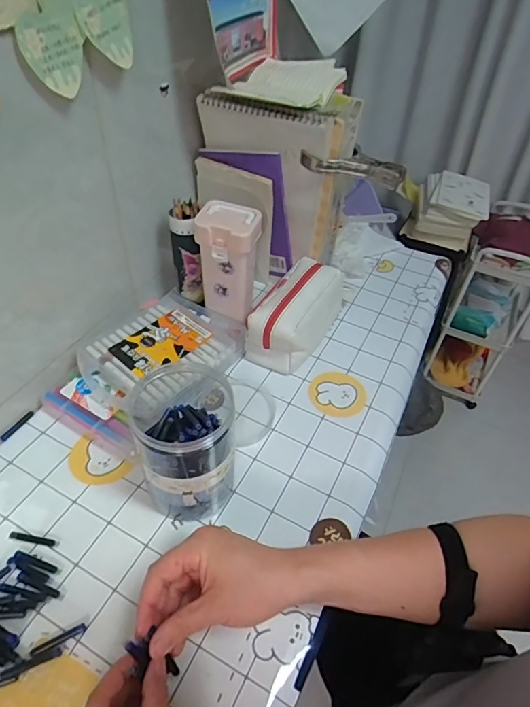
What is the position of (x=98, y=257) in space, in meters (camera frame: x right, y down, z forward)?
(-0.221, -0.128, 0.597)

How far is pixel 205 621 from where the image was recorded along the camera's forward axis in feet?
1.22

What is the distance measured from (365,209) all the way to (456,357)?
0.82 metres

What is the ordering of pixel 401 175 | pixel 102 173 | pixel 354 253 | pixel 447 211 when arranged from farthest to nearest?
pixel 447 211 > pixel 354 253 > pixel 401 175 > pixel 102 173

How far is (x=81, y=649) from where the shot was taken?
402 millimetres

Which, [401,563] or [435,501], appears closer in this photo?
[401,563]

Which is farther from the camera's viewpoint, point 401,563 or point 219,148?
point 219,148

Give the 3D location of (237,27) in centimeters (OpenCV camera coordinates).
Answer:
(-3.6, -42.7, 58.7)

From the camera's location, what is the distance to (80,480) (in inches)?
20.29

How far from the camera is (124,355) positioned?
0.58m

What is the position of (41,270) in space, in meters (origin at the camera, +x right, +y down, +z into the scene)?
(-0.260, -0.096, 0.521)

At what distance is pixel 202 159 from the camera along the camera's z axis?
678mm

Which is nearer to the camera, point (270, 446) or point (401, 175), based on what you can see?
point (270, 446)

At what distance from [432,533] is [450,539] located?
16 millimetres

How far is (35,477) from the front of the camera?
0.52 meters

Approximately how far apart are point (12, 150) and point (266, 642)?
518 millimetres

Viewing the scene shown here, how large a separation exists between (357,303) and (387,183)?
0.22 m

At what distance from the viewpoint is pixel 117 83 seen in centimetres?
50.4

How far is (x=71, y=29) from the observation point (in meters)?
0.42

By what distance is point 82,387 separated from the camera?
1.872 feet

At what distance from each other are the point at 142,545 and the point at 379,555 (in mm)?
242

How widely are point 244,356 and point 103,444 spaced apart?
0.23m

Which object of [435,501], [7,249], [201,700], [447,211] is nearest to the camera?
[201,700]
